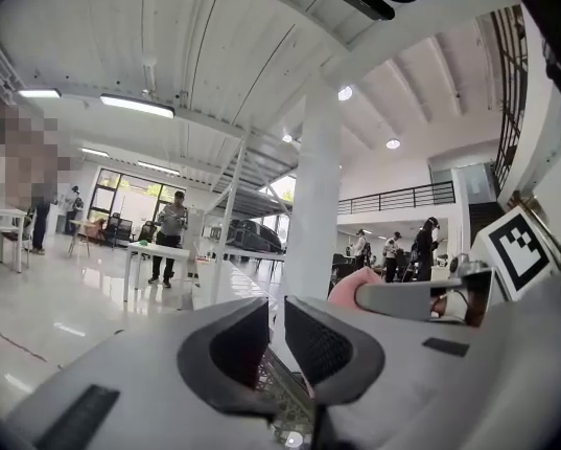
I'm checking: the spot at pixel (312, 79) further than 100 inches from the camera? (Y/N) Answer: N
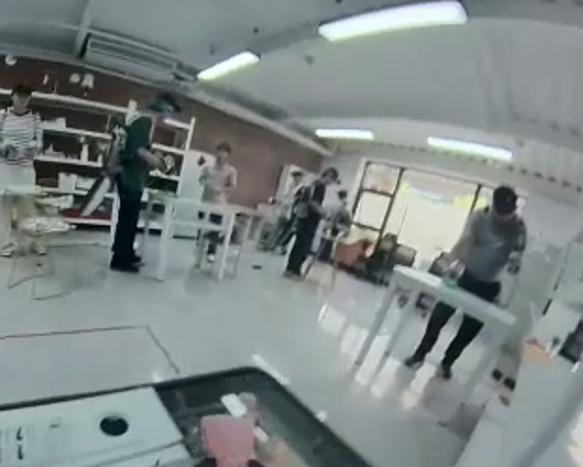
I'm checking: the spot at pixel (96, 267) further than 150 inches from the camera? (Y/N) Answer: N
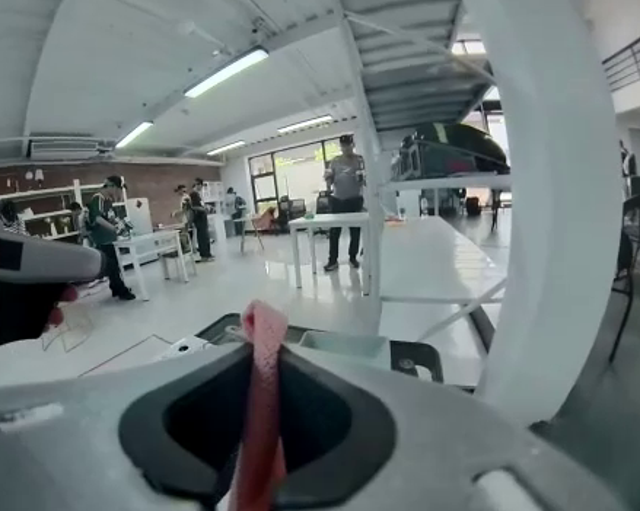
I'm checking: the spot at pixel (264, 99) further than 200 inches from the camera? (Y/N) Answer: N
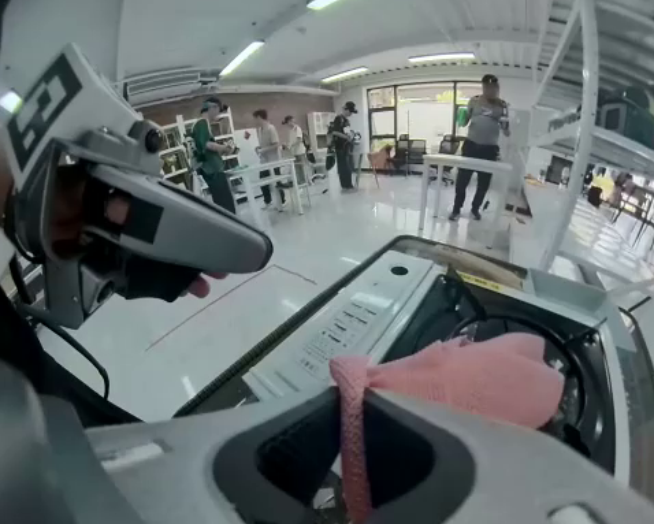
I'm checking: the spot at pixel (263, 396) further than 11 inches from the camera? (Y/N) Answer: N
